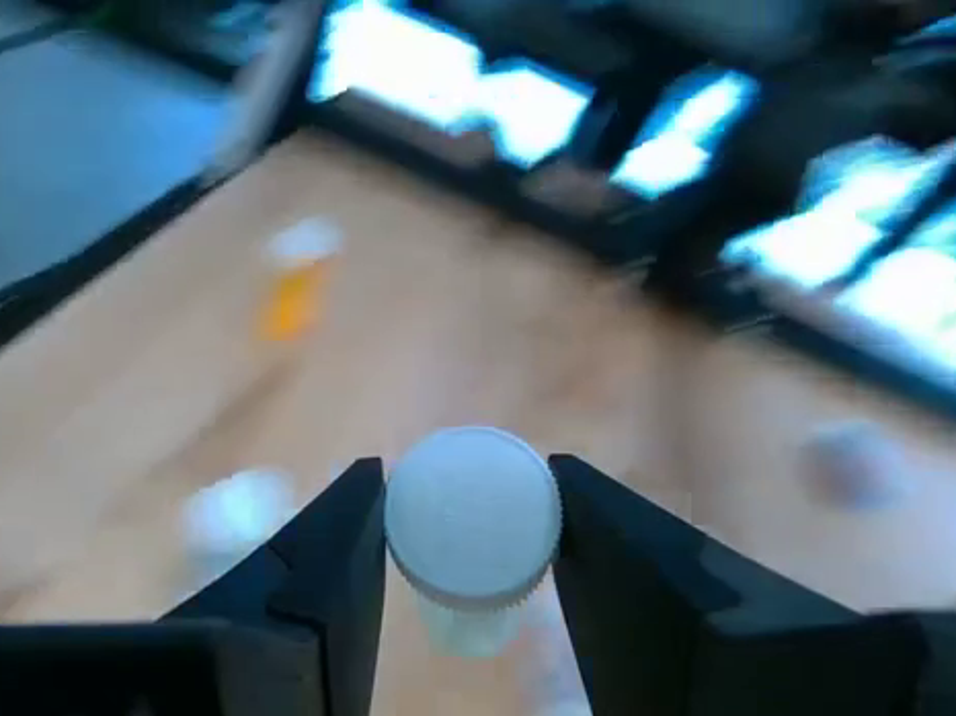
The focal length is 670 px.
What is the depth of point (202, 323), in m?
0.380
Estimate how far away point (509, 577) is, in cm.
8.8
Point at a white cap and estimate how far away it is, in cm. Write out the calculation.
Pixel: (472, 509)
Opposite edges: (472, 427), (472, 610)
Size in the image = 610 - 427 = 183 px
Actual size ≈ 2.5 cm
Depth = focal length · actual size / size in the image = 670 · 2.5 / 183 = 9.2 cm
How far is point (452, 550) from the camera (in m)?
0.089
